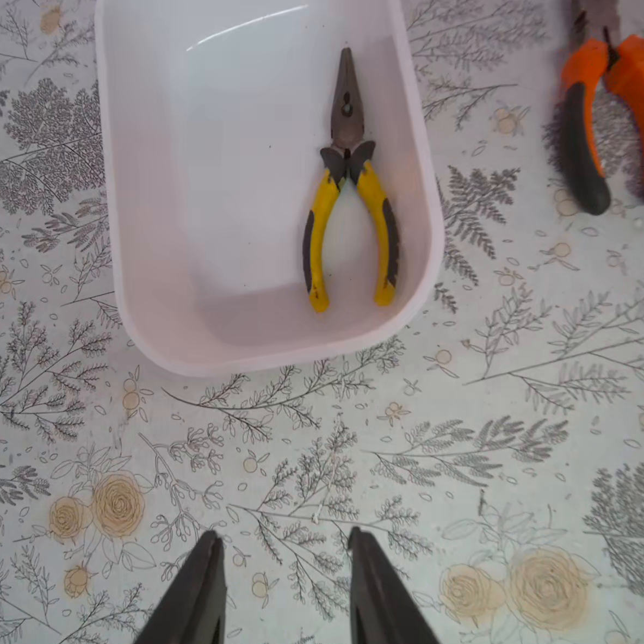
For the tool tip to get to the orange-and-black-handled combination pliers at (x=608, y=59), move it 17 cm right, 13 cm up and 18 cm forward.
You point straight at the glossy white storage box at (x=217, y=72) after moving 6 cm left and 13 cm up.
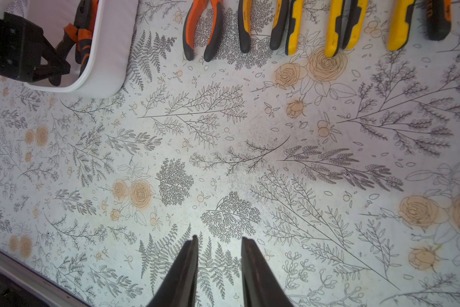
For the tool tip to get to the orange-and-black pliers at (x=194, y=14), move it 3 cm left, 14 cm up and 23 cm forward.
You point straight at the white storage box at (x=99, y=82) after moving 17 cm left and 6 cm up.
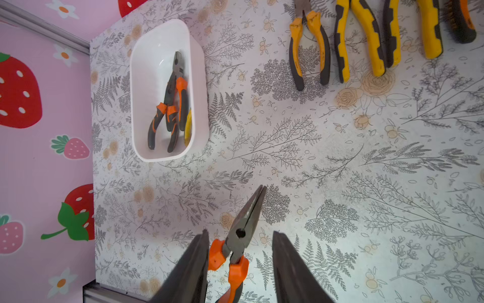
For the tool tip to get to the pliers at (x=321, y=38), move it 12 cm right, 11 cm up and 24 cm forward.
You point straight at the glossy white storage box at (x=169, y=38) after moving 16 cm left and 12 cm up.
